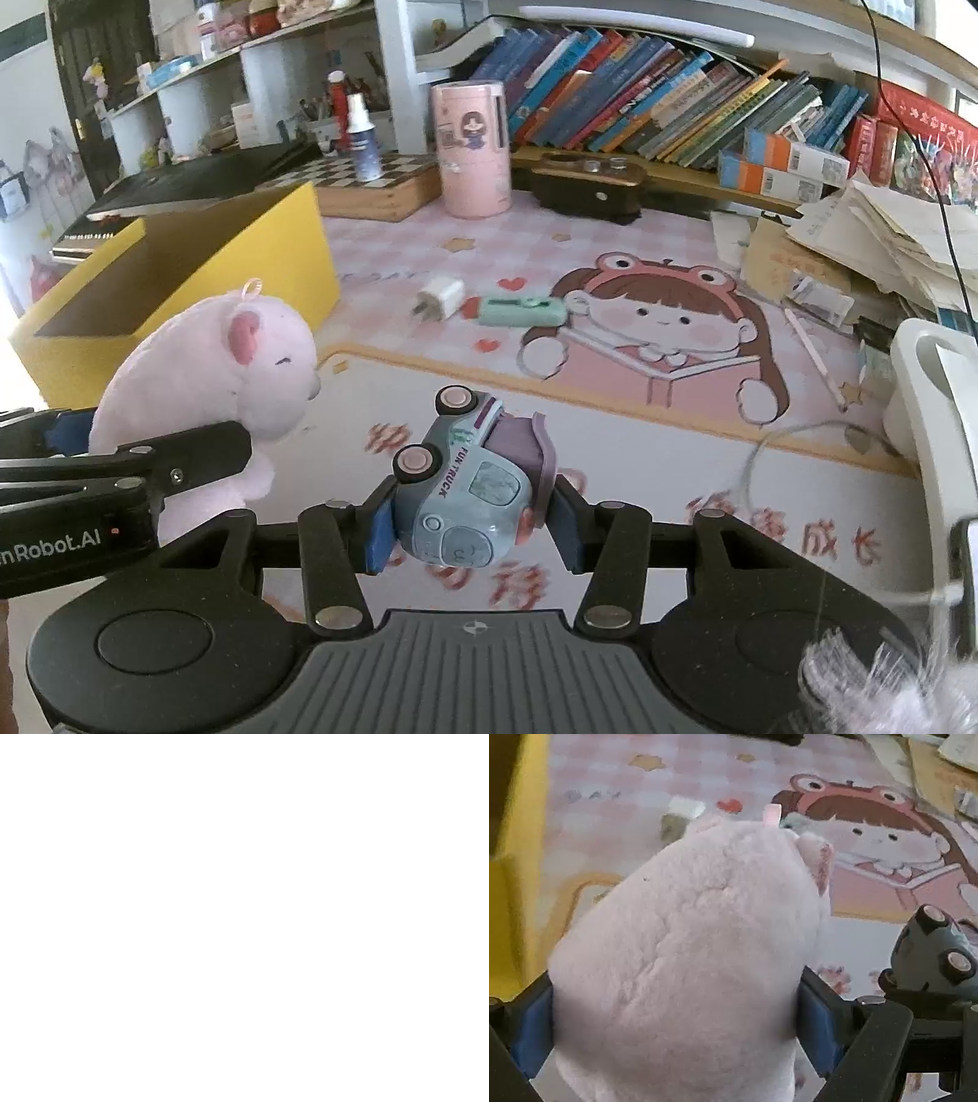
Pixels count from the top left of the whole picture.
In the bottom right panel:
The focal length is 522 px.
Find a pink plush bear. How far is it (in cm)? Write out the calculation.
Position in the image: (699, 928)
Edges: (549, 960), (801, 973)
Span in the image = √((801 − 549)² + (973 − 960)²) = 252 px
Physical span ≈ 6.3 cm
Depth = focal length × physical span / span in the image = 522 × 6.3 / 252 = 13.0 cm
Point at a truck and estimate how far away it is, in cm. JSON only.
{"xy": [947, 963], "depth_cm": 17.7}
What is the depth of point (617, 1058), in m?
0.11
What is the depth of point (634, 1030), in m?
0.11
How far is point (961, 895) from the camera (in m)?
0.40
